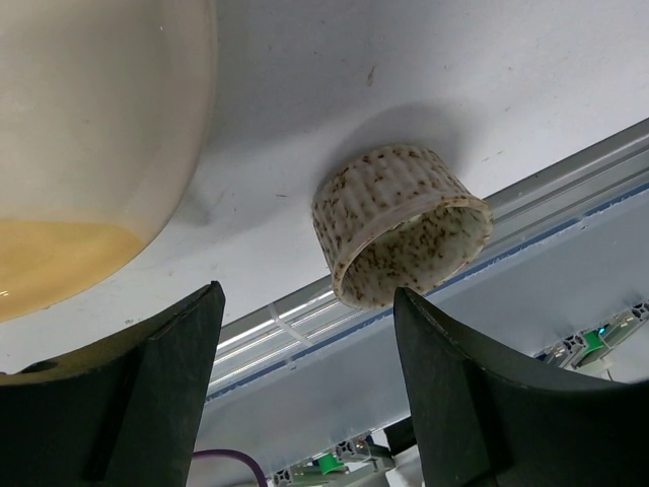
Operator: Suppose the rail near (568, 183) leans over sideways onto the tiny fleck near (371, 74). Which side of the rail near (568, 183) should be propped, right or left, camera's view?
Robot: Left
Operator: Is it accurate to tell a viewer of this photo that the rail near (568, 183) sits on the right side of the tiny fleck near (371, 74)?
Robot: Yes
